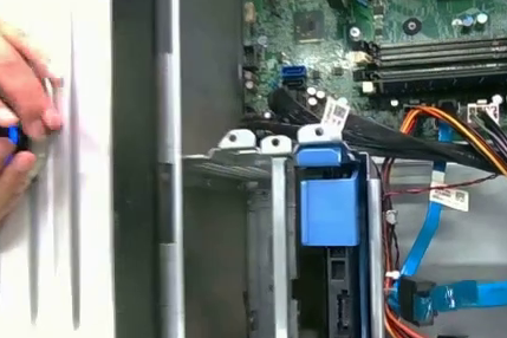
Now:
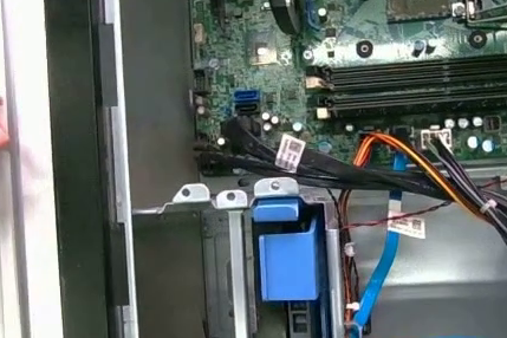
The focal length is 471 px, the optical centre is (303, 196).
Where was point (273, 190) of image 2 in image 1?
[317, 136]
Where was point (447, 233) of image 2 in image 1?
[492, 212]
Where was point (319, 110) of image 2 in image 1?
[365, 84]
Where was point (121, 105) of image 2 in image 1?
[175, 53]
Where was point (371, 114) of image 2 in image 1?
[417, 89]
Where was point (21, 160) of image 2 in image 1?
[80, 134]
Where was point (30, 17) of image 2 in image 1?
[93, 0]
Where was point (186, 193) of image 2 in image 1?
[232, 138]
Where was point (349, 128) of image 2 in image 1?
[394, 103]
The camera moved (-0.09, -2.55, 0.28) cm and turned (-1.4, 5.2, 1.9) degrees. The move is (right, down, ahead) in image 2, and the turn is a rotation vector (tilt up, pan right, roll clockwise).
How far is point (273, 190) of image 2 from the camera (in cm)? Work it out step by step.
In image 1: (317, 136)
Lens distortion: small
Corrected for the turn = (317, 136) rotated by (1.4, -5.2, -1.9) degrees = (272, 124)
Disparity in y = 124 - 190 = -66 px
Pixels from centre = 124 - 196 = -72 px
Depth = (focal length · move down - pixels from centre · move ahead) / disparity = (471 · (-2.55) - (-72) · 0.28) / (-66) = (-1201.05 - (-20.16)) / (-66) = -1180.89 / (-66) = 17.9 cm
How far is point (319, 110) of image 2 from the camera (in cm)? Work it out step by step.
In image 1: (365, 84)
Lens distortion: small
Corrected for the turn = (365, 84) rotated by (1.4, -5.2, -1.9) degrees = (318, 71)
Disparity in y = 71 - 110 = -39 px
Pixels from centre = 71 - 196 = -125 px
Depth = (focal length · move down - pixels from centre · move ahead) / disparity = (471 · (-2.55) - (-125) · 0.28) / (-39) = (-1201.05 - (-35)) / (-39) = -1166.05 / (-39) = 29.9 cm
